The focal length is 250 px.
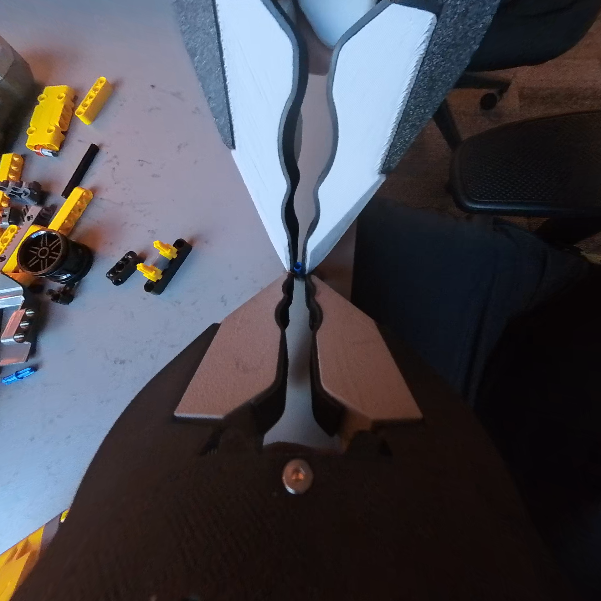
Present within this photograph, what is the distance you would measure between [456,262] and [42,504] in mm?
340

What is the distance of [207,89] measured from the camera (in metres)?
0.090

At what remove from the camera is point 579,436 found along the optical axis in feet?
0.465

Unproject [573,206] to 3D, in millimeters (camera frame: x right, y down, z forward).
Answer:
(206, -71, 191)

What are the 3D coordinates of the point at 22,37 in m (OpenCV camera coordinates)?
(-0.256, -0.242, 0.232)

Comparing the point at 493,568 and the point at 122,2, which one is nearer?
the point at 493,568

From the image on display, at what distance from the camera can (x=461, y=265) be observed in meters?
0.237

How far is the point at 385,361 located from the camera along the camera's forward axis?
79 mm

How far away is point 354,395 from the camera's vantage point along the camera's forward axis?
0.070 meters

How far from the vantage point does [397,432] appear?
62 mm

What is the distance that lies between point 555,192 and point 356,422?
0.250 metres

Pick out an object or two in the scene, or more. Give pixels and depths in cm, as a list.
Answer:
- tiny blue pin (296, 268): 14.2 cm
- black spoked wheel (43, 255): 15.7 cm
- short yellow beam (93, 96): 19.9 cm
- short black connector (123, 268): 16.5 cm
- dark trouser leg (455, 309): 22.7 cm
- black rod (80, 170): 18.6 cm

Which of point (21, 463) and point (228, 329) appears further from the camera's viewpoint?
point (21, 463)

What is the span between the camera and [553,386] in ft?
0.551

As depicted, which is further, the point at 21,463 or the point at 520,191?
the point at 520,191

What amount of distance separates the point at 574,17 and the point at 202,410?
2.890ft

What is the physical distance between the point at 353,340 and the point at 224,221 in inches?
5.03

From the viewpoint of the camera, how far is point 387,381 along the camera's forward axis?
7.4 cm
